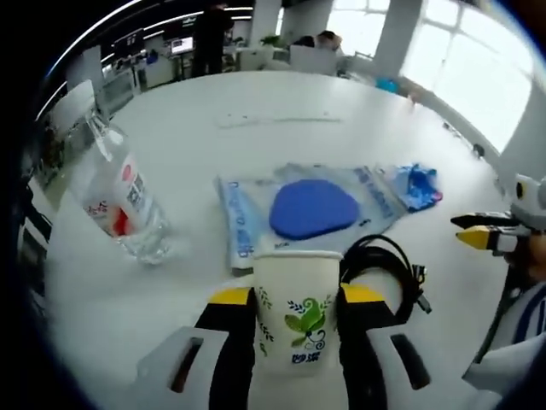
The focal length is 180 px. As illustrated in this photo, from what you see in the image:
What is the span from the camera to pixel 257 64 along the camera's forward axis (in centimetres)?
202.8

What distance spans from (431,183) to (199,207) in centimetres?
40.0

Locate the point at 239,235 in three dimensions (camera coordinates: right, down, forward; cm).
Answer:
(-4.9, 2.3, 16.6)

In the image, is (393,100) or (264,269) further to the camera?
(393,100)

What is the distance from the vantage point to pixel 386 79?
1.34m

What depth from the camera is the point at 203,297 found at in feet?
0.46

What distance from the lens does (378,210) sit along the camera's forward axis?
0.22 metres

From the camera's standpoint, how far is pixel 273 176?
22.0 cm

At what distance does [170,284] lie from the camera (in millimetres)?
139

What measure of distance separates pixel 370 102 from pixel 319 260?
72.6cm

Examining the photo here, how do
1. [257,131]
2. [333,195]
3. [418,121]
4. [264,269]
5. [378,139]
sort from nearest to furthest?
[264,269] → [333,195] → [257,131] → [378,139] → [418,121]

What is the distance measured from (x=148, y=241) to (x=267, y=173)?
6.14 inches

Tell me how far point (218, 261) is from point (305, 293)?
0.362ft

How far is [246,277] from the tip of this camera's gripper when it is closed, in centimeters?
5.4

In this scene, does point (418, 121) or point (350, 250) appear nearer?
point (350, 250)

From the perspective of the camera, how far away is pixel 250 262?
6.21 inches

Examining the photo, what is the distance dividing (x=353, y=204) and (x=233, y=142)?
0.22 meters

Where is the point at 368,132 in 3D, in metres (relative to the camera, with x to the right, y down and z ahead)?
(0.188, -0.189, 0.380)

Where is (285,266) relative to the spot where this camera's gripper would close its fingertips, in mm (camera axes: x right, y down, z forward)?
(0, -22, -34)

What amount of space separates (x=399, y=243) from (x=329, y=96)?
21.05 inches

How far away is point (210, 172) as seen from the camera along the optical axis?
0.23 m

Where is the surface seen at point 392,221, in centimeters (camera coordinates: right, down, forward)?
(13.1, 1.4, 20.9)

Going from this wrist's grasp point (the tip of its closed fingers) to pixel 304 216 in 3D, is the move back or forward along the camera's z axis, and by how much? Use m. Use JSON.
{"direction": "forward", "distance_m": 0.070}

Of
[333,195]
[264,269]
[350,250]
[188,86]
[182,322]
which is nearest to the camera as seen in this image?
[264,269]

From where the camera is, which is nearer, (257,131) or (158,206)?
(158,206)

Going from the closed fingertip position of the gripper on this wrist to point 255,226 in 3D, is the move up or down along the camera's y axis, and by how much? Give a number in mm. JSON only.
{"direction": "up", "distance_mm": 34}

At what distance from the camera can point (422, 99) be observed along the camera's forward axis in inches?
59.98
